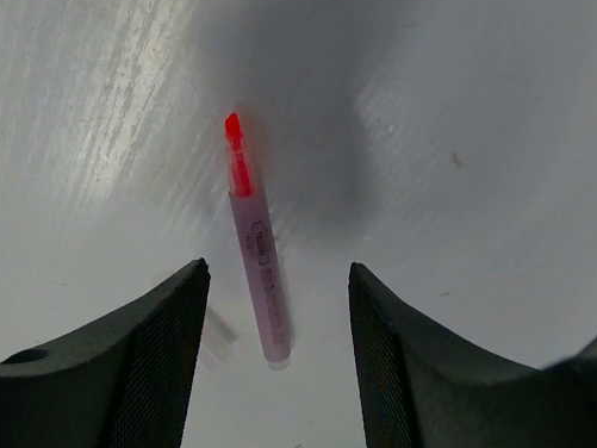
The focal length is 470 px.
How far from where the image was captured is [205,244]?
0.561 feet

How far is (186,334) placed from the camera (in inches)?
4.88

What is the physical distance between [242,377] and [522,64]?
16.4 centimetres

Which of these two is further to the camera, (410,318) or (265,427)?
(265,427)

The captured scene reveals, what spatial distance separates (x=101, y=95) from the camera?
0.464ft

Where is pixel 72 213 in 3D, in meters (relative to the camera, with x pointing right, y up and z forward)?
(-0.079, 0.004, 0.162)

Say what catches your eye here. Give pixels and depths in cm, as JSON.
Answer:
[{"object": "pink pen", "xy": [257, 271], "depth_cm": 17.5}]

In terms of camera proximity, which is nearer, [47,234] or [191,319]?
[191,319]

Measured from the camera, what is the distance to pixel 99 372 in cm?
7.1

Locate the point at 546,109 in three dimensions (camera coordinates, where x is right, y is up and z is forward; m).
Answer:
(0.080, 0.037, 0.150)

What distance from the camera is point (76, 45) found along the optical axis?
0.438ft

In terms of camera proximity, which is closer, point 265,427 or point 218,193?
point 218,193

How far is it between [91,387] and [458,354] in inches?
2.28

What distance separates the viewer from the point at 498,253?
0.179 meters

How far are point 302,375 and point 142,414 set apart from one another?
4.98 inches

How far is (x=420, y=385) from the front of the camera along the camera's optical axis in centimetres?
6.5

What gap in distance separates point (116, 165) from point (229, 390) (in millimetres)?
115

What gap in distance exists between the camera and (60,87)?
0.139 meters
